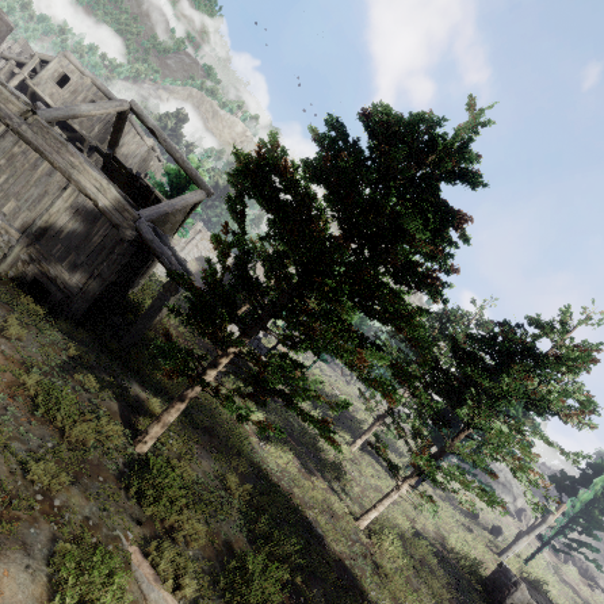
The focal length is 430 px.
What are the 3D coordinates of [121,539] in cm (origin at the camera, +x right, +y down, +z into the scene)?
(-318, 417, 712)

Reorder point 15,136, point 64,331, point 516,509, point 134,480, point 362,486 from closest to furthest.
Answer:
point 134,480
point 64,331
point 15,136
point 362,486
point 516,509

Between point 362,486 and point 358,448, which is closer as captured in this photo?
point 362,486

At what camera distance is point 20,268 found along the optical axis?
13099 millimetres

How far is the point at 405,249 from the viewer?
855cm

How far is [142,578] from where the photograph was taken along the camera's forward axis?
676 cm

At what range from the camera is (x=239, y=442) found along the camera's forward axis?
14312mm

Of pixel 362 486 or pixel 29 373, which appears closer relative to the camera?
pixel 29 373

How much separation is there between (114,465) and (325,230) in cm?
652

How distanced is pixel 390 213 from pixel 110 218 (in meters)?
9.33

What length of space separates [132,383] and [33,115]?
904 cm

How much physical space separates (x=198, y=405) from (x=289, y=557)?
6002mm

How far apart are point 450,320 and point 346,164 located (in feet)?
66.9

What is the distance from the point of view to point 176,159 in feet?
60.0

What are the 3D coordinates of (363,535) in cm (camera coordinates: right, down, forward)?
(219, 856, 1565)

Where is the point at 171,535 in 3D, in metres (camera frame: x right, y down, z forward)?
(-2.60, 4.62, 8.11)

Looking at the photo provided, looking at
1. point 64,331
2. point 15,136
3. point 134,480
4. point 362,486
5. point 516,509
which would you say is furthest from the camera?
point 516,509

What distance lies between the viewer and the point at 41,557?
5.67 metres

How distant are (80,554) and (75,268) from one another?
982 cm

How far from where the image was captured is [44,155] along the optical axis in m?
13.1

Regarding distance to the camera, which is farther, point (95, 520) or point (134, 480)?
point (134, 480)

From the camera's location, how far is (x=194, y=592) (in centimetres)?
725

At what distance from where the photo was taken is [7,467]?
659 cm
